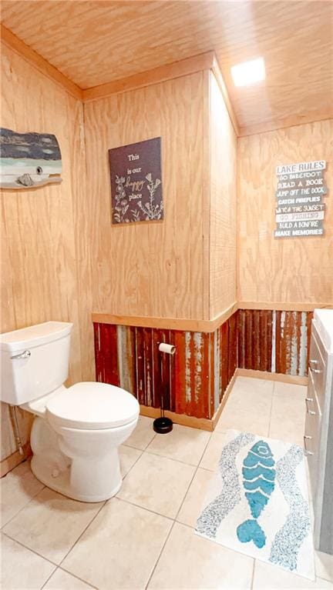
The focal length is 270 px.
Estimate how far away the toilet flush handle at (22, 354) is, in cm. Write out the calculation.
Edges: (11, 359), (30, 351)
Real size: about 10.2 cm
Size in the image = sqrt((30 - 11)^2 + (359 - 351)^2) = 21 px
Depth = focal length * real size / size in the image = 270 * 10.2 / 21 = 131.1 cm
